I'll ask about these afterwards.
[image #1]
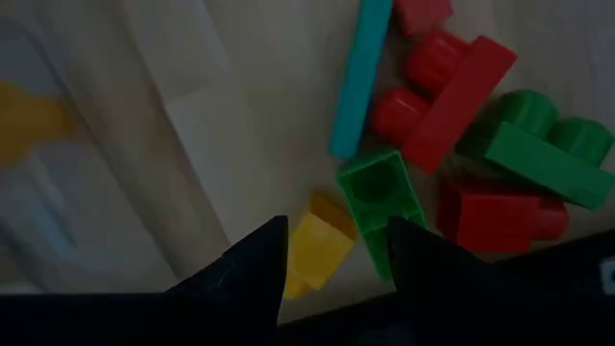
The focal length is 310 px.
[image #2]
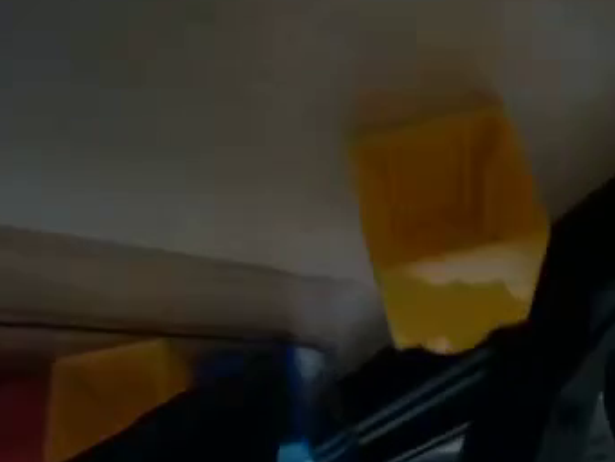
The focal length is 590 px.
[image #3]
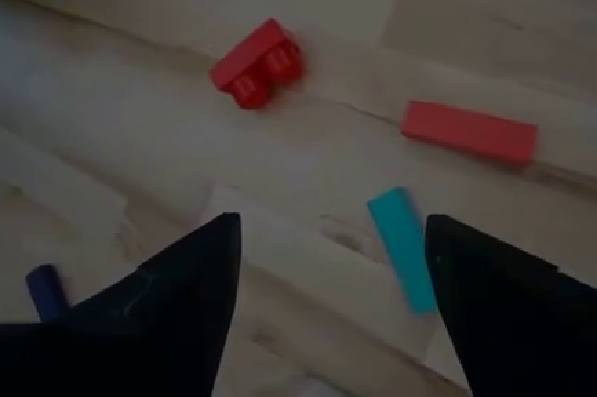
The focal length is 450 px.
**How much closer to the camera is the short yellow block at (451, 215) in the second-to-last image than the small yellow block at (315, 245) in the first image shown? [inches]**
2.4 inches

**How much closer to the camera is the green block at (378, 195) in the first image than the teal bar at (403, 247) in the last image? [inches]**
4.3 inches

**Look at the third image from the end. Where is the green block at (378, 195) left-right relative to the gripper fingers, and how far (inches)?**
Right by 1.1 inches

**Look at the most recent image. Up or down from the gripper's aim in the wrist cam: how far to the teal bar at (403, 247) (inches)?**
Down by 3.9 inches

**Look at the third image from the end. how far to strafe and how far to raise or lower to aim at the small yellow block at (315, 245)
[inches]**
Left by 0.3 inches, then down by 1.5 inches

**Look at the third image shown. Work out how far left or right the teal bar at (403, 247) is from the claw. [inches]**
Right by 2.2 inches

